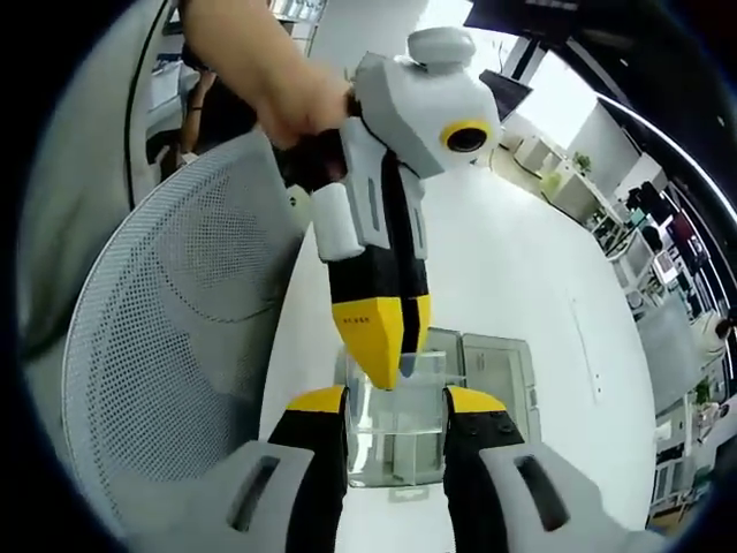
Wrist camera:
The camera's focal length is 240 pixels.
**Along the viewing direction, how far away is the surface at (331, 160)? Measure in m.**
0.099 meters

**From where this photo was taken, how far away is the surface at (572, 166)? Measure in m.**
2.685 meters

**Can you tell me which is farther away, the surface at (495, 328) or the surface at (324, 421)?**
the surface at (495, 328)

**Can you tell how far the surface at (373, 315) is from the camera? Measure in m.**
0.104 meters

